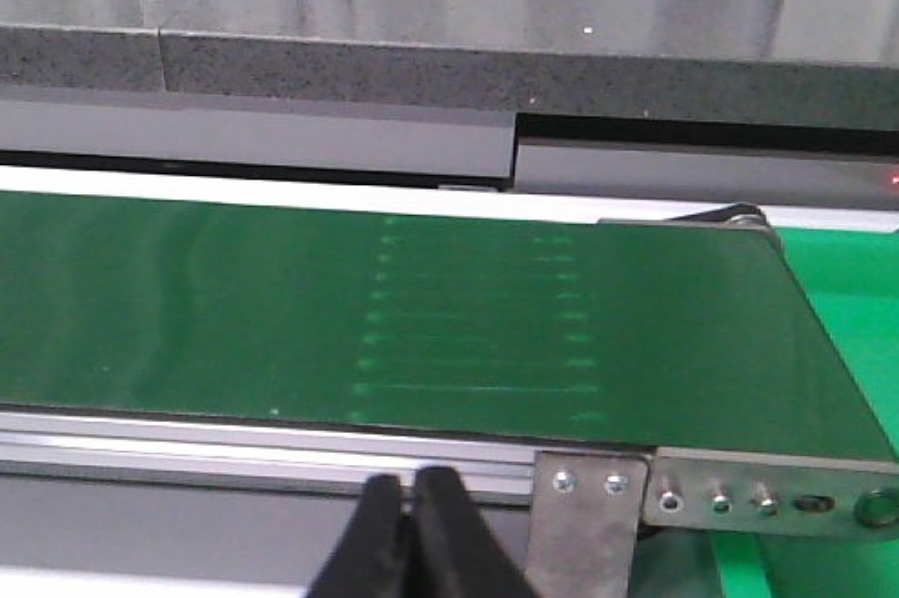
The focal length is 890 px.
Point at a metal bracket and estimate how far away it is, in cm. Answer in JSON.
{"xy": [586, 497], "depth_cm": 27.6}
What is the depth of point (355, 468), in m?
0.281
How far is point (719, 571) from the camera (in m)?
0.286
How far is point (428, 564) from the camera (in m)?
0.089
